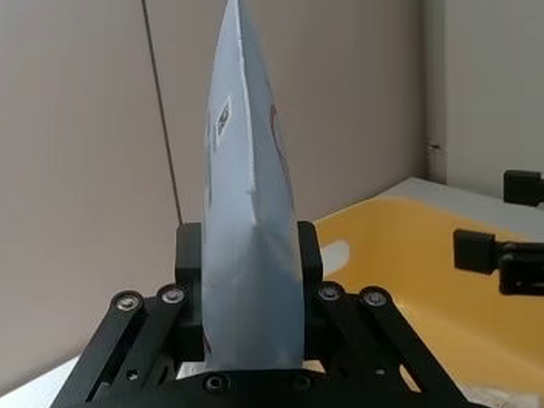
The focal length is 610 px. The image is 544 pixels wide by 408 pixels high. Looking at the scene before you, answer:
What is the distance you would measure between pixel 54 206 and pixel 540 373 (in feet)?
1.488

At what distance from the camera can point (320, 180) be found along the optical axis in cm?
82.2

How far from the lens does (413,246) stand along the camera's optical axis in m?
0.598

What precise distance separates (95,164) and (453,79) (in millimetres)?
527

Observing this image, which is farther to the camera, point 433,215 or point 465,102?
point 465,102

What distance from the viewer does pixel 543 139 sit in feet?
2.661

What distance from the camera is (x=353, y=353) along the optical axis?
0.151 meters

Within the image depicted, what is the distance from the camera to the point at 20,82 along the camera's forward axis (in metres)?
0.514

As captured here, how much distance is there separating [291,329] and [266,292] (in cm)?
1.2

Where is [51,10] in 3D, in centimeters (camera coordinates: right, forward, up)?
(-19.1, 50.6, 16.9)

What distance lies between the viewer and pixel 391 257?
61.6 cm

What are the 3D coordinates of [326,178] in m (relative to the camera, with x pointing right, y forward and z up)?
(0.073, 0.828, 0.035)

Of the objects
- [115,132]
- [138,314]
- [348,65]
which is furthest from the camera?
[348,65]

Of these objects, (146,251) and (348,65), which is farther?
(348,65)

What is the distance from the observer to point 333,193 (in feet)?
2.784

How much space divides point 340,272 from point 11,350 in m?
0.332

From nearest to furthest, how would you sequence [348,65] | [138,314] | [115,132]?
[138,314] < [115,132] < [348,65]

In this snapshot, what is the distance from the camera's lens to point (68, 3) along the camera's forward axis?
1.691 feet

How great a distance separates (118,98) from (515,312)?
413 millimetres

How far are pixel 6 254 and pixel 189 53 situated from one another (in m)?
0.271

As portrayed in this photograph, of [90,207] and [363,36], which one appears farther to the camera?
[363,36]

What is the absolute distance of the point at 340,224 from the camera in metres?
0.599

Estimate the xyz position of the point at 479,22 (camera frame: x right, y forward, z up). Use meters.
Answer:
(0.270, 0.801, 0.237)
